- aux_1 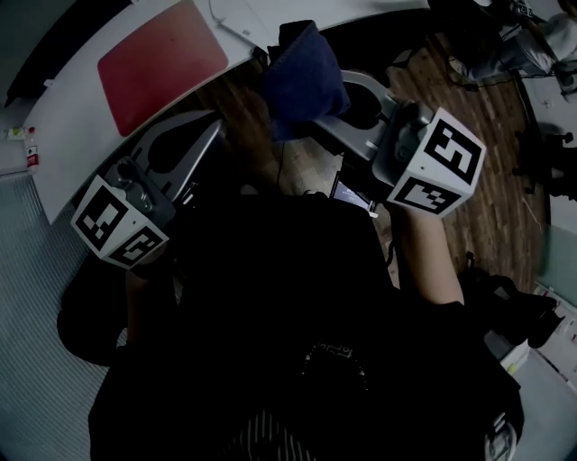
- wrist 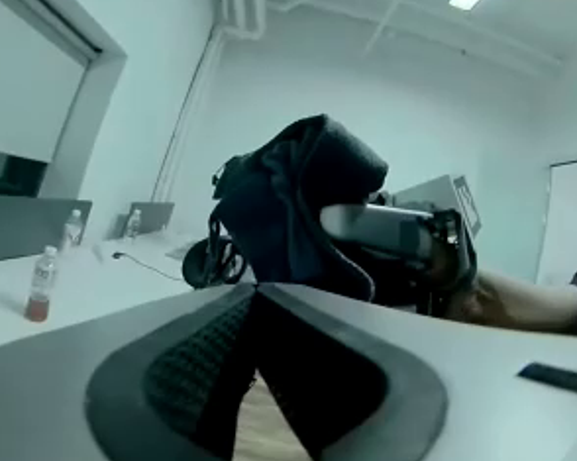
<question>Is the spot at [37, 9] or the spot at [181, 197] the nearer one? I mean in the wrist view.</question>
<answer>spot at [37, 9]</answer>
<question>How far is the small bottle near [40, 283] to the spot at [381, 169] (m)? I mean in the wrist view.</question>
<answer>0.84</answer>
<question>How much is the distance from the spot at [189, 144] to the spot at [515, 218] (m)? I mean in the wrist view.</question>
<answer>3.43</answer>
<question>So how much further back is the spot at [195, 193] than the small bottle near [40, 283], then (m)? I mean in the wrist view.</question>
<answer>1.80</answer>
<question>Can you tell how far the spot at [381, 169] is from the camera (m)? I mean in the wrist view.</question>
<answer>0.18</answer>
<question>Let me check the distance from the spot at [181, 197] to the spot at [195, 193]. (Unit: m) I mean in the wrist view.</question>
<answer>0.13</answer>
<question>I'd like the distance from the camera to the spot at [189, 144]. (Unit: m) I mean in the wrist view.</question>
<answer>2.38</answer>
